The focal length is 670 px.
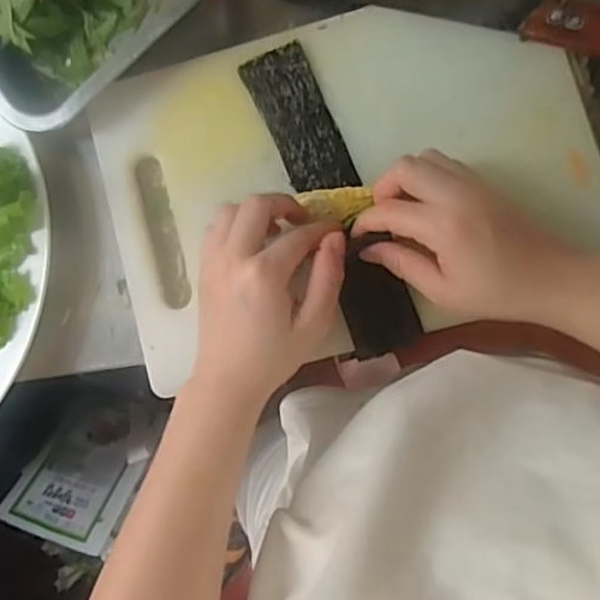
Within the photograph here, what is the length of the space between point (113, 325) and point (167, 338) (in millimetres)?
42

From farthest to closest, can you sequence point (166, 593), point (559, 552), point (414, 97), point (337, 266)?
point (414, 97) > point (337, 266) > point (166, 593) > point (559, 552)

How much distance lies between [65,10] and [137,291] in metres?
0.201

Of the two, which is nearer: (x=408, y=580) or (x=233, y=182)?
(x=408, y=580)

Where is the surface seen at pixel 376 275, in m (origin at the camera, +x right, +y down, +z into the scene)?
(0.047, -0.017, 0.433)

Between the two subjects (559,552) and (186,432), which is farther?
(186,432)

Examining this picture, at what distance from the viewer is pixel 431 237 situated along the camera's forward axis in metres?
0.381

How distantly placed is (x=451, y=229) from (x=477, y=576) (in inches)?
7.29

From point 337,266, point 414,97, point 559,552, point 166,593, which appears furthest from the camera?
point 414,97

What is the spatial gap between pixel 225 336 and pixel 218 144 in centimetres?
13.7

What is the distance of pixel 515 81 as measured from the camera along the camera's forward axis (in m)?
0.424

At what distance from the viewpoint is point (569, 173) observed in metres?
0.426

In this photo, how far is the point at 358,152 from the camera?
438mm

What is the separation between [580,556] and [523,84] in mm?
292

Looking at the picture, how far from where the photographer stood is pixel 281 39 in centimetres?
43.5

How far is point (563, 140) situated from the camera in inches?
16.75

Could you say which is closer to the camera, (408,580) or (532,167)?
(408,580)

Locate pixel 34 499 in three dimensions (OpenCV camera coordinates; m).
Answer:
(-0.384, 0.284, 0.952)

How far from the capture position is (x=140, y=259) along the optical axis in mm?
443

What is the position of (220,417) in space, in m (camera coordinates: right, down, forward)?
(-0.045, 0.064, 0.372)

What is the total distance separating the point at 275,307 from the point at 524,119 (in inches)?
7.78

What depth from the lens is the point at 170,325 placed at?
0.444 meters

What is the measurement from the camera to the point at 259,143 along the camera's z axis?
437 millimetres
